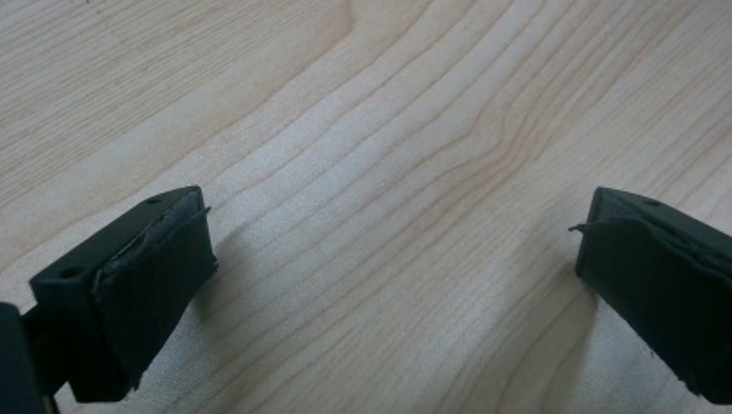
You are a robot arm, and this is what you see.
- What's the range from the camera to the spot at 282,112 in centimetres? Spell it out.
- Eleven centimetres
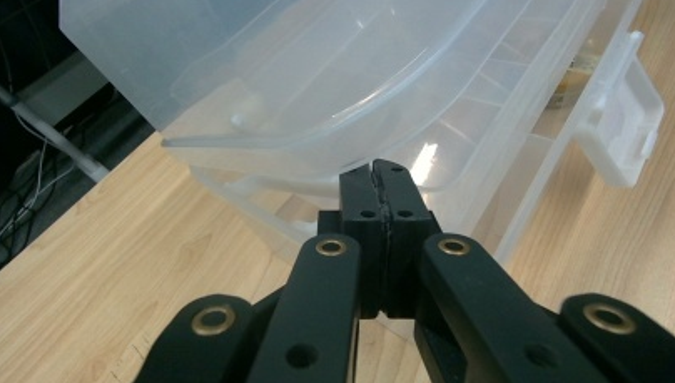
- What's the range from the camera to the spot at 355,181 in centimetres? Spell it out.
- Eleven centimetres
